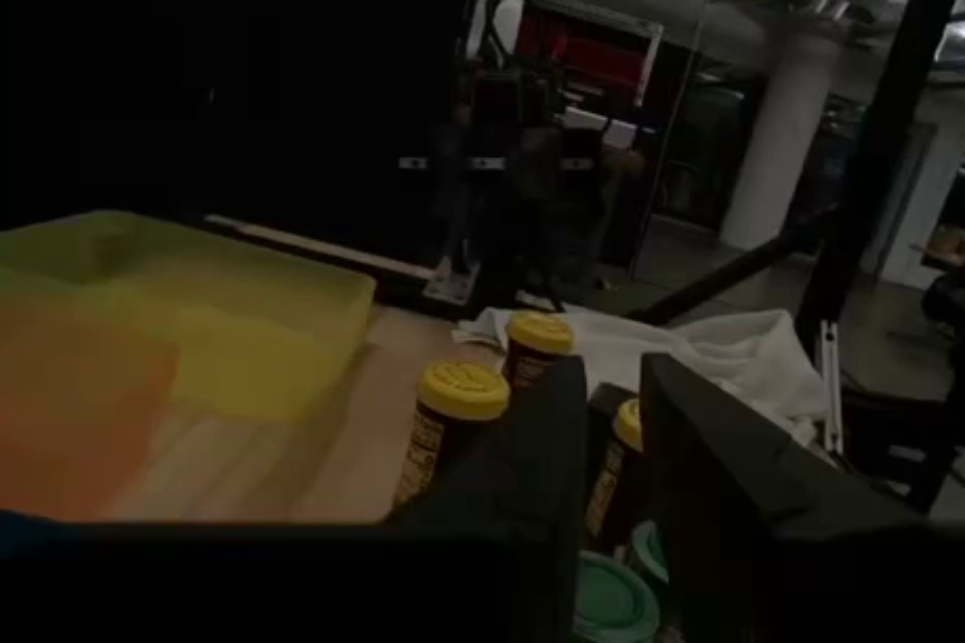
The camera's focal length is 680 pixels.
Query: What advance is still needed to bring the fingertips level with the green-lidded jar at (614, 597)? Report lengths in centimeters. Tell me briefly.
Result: About 8.7 centimetres.
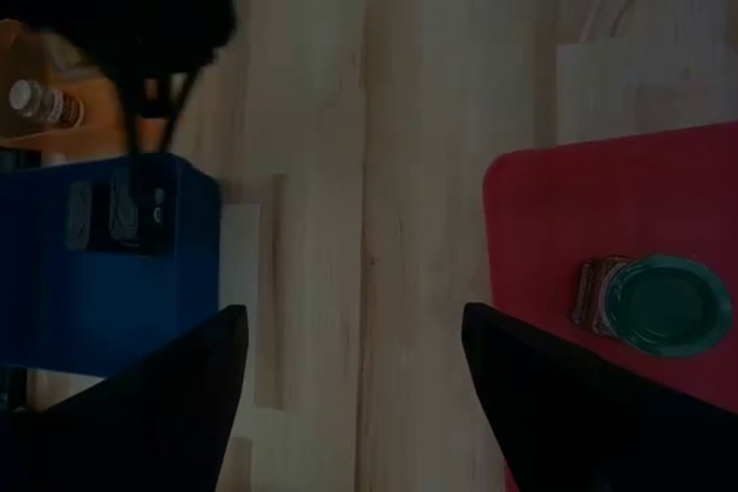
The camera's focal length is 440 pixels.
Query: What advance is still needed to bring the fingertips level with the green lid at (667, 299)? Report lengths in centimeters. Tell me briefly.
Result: About 7.9 centimetres.
